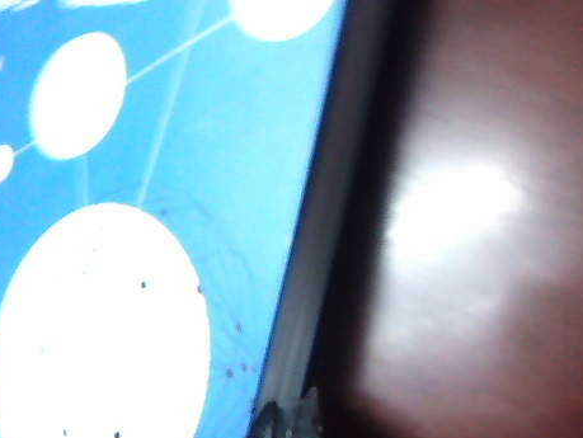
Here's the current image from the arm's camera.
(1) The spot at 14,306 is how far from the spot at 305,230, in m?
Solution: 0.072 m.
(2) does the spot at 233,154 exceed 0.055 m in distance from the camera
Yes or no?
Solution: Yes.
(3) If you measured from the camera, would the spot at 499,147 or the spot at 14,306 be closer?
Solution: The spot at 499,147.
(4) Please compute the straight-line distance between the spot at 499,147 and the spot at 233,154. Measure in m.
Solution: 0.051 m.
